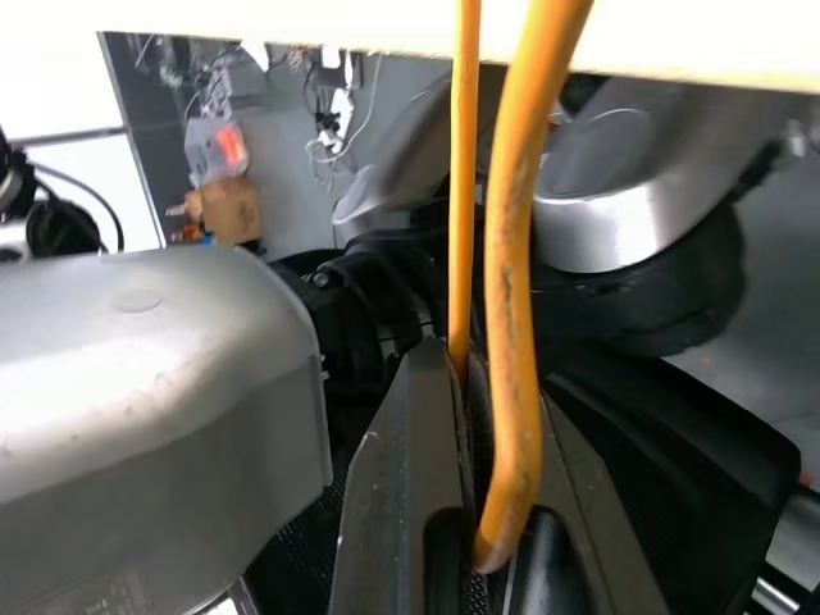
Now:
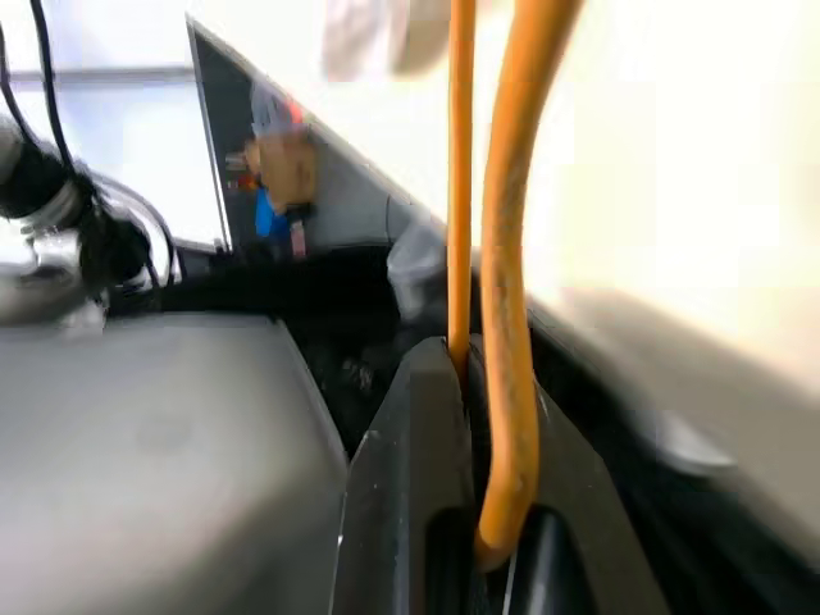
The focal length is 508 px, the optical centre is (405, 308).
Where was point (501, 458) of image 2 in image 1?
on the gripper
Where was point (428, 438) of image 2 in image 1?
on the gripper
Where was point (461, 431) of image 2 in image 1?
on the gripper
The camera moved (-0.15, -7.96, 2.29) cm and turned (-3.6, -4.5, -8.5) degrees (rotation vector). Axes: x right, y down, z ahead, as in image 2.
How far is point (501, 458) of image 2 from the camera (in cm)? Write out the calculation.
In image 1: it moves with the camera, so can't triangulate
Depth ~ 5.8 cm
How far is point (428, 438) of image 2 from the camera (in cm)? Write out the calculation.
In image 1: it moves with the camera, so can't triangulate
Depth ~ 6.3 cm
